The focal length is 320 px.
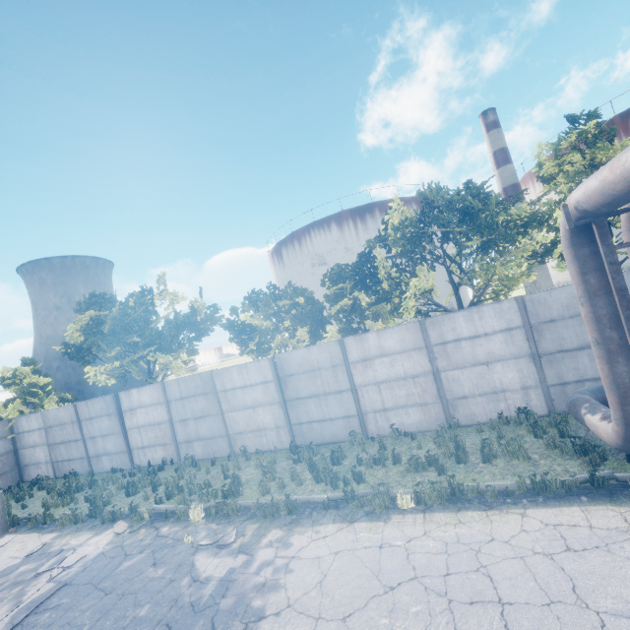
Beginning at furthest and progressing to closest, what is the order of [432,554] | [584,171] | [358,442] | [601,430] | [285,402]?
1. [584,171]
2. [285,402]
3. [358,442]
4. [601,430]
5. [432,554]

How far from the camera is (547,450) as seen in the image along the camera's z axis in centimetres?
770

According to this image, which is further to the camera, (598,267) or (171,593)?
(171,593)

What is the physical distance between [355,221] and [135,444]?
6833cm

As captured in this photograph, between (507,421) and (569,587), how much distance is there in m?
5.94

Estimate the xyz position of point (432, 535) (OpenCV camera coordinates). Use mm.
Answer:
(2185, 4105, 5852)

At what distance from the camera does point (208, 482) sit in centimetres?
1058

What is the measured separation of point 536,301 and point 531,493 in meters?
5.53

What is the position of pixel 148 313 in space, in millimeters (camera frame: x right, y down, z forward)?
(-8773, -78, 16562)

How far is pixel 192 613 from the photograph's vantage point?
5.46 m

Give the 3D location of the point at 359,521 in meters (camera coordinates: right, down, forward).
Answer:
(0.97, 4.47, 6.83)

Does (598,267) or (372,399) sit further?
(372,399)

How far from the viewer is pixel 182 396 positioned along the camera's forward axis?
14055 millimetres

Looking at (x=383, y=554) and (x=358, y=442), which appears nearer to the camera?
(x=383, y=554)

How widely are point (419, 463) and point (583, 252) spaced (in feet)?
19.7

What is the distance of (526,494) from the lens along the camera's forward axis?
20.8 ft

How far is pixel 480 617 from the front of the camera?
417cm

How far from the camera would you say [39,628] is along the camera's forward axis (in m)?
6.04

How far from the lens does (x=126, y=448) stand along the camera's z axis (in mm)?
15133

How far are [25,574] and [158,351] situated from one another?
1004 centimetres

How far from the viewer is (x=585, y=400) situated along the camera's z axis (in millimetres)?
6938

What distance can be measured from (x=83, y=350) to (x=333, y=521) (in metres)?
17.2

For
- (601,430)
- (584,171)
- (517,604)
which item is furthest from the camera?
(584,171)
